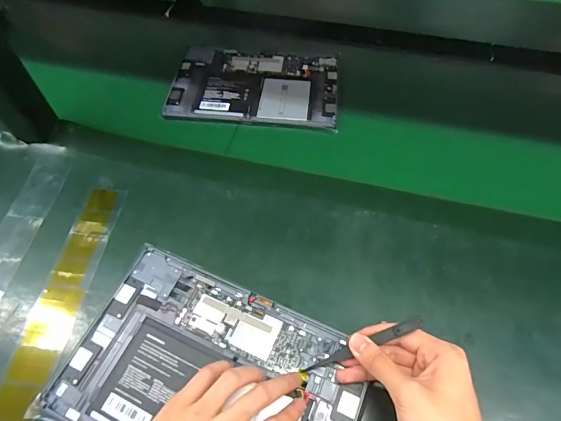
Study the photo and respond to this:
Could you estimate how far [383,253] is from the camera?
41.7 cm

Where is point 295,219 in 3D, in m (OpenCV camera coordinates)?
(0.018, 0.010, 0.440)

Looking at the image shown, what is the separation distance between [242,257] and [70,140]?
0.299 meters

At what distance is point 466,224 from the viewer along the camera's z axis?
0.428 metres

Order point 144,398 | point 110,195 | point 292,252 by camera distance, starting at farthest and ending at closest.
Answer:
point 110,195, point 292,252, point 144,398

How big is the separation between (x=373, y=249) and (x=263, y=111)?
0.259 metres

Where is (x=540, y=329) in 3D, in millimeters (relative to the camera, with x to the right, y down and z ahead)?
(261, 119, 373)

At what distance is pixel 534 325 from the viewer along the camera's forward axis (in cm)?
37.5

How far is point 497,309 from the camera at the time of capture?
0.383m

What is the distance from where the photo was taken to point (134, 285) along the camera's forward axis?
1.242 feet

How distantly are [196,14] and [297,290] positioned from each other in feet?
1.913

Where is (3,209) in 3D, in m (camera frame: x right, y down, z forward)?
(-0.342, -0.002, 0.458)

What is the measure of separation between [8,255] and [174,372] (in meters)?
0.258

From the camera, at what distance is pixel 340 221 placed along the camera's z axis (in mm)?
437

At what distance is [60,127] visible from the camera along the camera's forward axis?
0.517m

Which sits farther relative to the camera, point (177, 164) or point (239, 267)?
point (177, 164)

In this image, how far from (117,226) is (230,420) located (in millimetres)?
271

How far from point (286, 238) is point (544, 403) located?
0.290m

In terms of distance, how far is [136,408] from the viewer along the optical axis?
1.057 feet

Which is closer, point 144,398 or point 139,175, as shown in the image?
point 144,398

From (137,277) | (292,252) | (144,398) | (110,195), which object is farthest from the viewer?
(110,195)

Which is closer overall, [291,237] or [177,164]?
[291,237]

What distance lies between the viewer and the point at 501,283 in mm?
397
